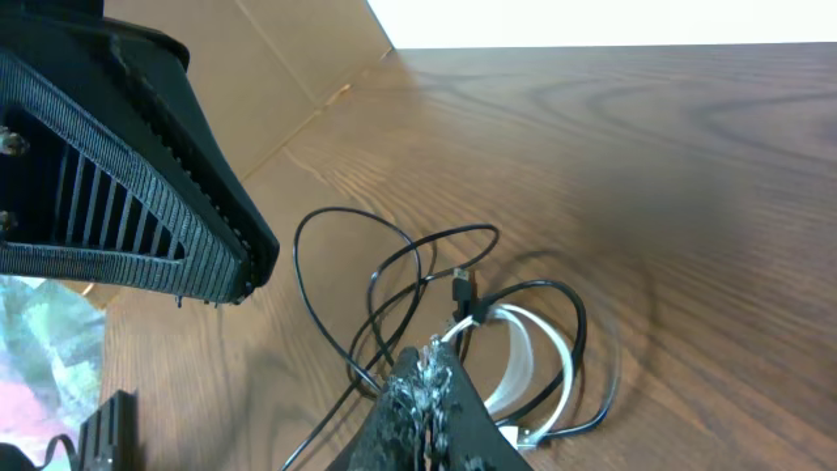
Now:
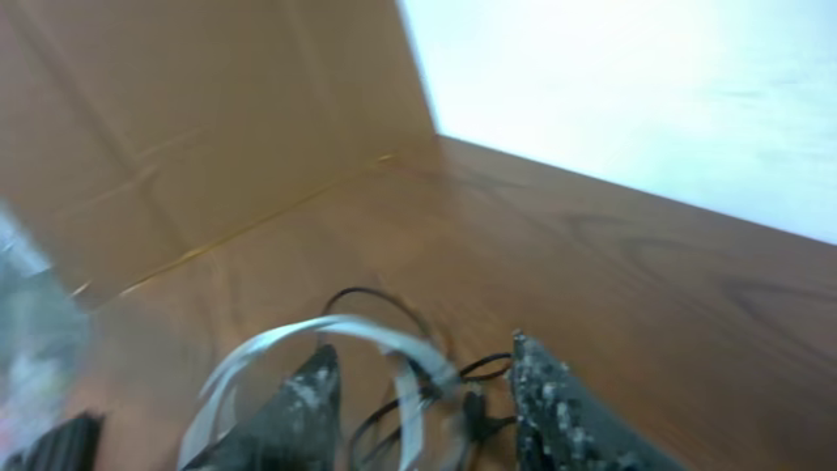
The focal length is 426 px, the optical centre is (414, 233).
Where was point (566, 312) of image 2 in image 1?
[540, 183]
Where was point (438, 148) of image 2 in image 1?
[396, 62]
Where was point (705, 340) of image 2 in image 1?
[678, 172]
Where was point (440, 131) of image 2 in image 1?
[394, 46]
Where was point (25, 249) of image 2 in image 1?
hidden
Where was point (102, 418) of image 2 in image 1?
[135, 392]
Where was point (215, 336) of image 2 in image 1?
hidden
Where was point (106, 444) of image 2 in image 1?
[143, 412]
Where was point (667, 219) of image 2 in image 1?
[631, 65]
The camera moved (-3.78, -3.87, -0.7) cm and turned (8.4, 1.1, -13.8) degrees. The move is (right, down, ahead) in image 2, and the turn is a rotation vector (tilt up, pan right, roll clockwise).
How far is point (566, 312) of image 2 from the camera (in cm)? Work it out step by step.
In image 1: (540, 183)
Lens distortion: small
With the camera's turn undone = (540, 183) rotated by (-8.4, -1.1, 13.8) degrees = (532, 275)
Disparity in y = 275 − 312 = -37 px
Pixels from centre = 275 − 233 = 42 px
Depth = (focal length × move down − pixels from centre × move ahead) ÷ disparity = (426 × (-3.87) − 42 × (-0.7)) ÷ (-37) = (-1648.62 − (-29.4)) ÷ (-37) = -1619.22 ÷ (-37) = 43.8 cm
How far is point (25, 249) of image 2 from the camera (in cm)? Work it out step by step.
In image 1: hidden, so can't triangulate
Depth ≈ 73.9 cm
